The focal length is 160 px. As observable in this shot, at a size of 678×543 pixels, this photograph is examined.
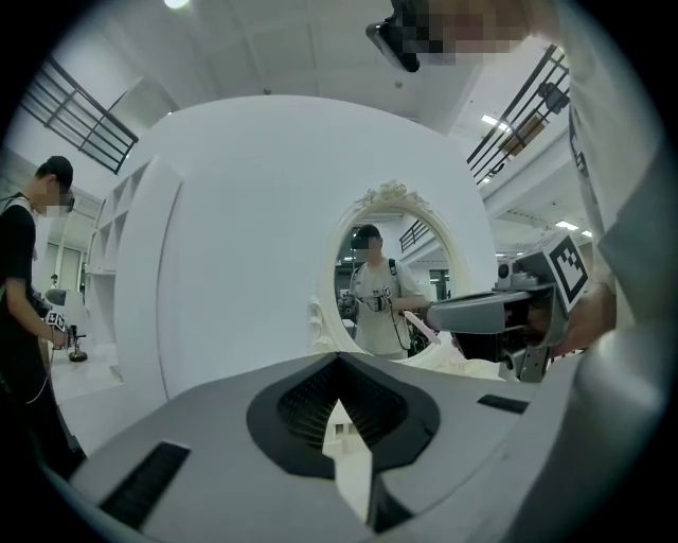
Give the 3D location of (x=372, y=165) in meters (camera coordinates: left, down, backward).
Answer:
(-0.144, -0.447, -0.603)

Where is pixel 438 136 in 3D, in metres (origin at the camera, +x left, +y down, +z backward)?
(-0.558, -0.756, -0.652)

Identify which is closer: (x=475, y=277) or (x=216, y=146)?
(x=475, y=277)

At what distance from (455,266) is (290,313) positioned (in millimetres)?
633

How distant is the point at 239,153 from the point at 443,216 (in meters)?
1.055

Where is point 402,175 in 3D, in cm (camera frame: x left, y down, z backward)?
(-26.9, -40.4, -59.3)

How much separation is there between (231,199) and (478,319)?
0.890m

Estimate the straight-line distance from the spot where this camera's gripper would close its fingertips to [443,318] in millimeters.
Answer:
96

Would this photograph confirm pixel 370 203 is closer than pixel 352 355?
No

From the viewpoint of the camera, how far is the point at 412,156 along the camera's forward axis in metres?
0.615

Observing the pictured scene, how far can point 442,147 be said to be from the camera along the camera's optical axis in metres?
0.636

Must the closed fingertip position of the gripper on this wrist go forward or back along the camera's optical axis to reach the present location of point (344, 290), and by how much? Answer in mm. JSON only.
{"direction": "forward", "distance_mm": 442}

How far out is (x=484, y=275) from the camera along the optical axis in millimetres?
534

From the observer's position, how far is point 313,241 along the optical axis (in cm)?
56.4

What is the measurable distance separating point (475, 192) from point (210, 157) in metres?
1.495

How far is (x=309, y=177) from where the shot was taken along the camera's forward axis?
1.997 feet

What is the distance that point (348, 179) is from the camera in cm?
59.4

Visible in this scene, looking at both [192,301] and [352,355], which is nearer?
[352,355]

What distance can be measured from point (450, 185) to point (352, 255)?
576mm

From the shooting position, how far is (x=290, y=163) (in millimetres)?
631

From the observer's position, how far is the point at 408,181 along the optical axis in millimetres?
587

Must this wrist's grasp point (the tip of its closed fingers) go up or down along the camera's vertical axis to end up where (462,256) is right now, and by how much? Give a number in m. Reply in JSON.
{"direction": "up", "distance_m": 0.110}

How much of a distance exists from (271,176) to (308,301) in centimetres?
57.4

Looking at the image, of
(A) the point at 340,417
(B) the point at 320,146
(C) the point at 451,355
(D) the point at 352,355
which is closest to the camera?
(D) the point at 352,355

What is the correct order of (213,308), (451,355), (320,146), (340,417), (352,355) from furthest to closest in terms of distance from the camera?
1. (320,146)
2. (213,308)
3. (451,355)
4. (340,417)
5. (352,355)

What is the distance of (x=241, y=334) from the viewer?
533 millimetres

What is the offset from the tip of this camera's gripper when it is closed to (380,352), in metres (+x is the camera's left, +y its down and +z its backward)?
(-0.137, 0.227, -0.394)
